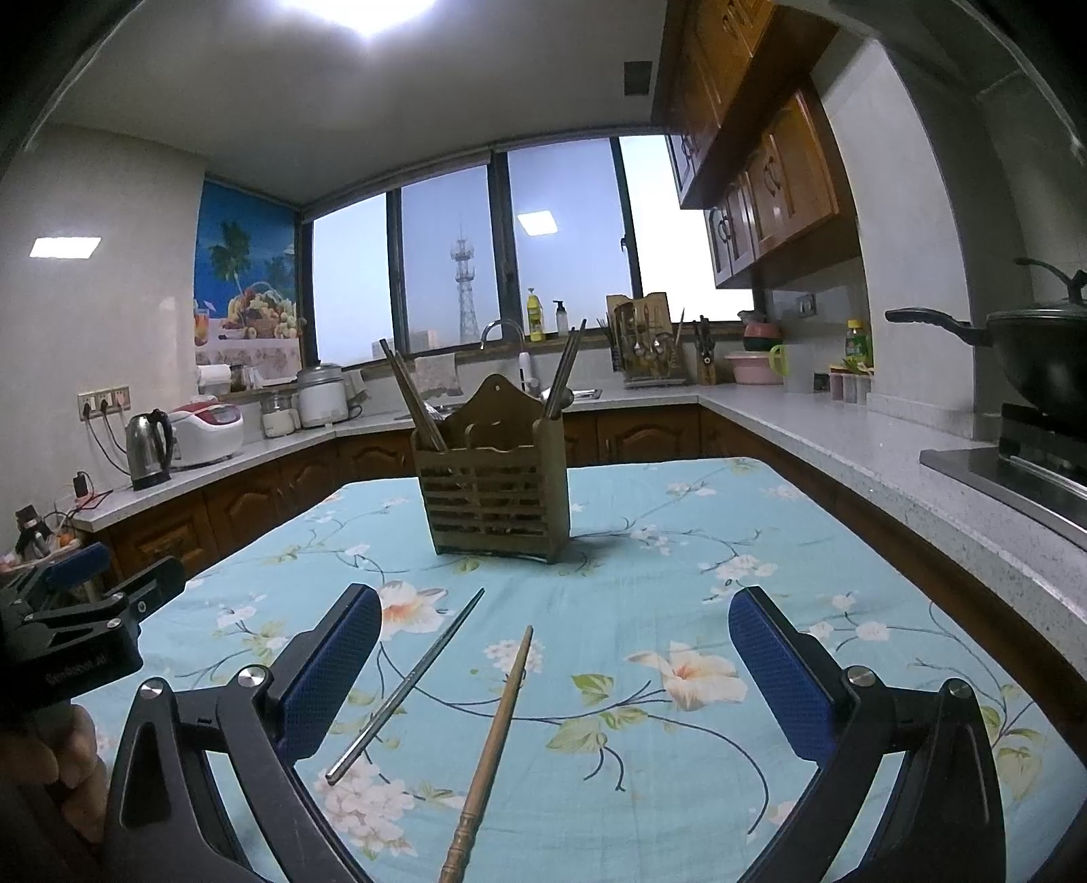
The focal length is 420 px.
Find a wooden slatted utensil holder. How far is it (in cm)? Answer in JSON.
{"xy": [496, 494], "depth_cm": 40.4}
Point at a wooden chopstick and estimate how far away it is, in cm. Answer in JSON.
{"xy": [473, 810], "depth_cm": 14.2}
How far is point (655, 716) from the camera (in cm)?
19.4
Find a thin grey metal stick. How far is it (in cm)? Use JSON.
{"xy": [424, 663], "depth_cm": 25.8}
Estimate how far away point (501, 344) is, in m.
1.946
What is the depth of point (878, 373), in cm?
69.4
